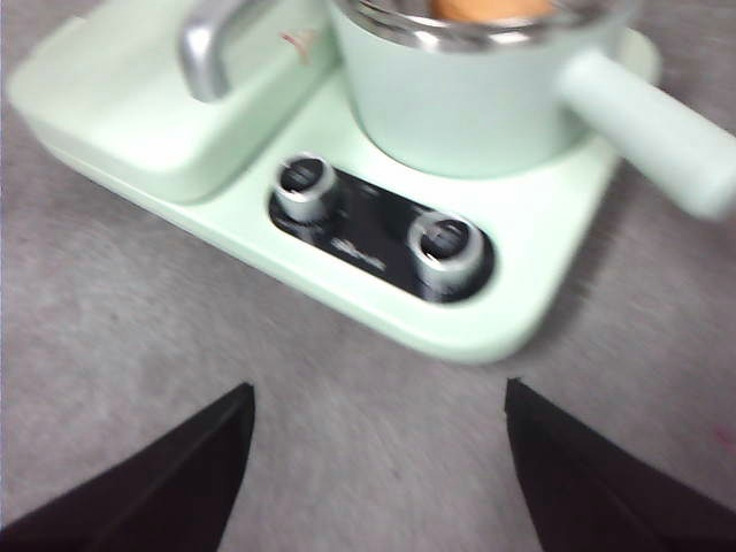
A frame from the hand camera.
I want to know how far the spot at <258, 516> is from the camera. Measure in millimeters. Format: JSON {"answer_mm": 261}
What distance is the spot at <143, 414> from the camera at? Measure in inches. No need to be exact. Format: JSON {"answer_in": 12}
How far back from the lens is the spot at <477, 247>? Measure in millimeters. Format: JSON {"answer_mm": 244}
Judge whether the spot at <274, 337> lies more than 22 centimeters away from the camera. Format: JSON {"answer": true}
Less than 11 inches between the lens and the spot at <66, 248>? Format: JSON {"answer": false}
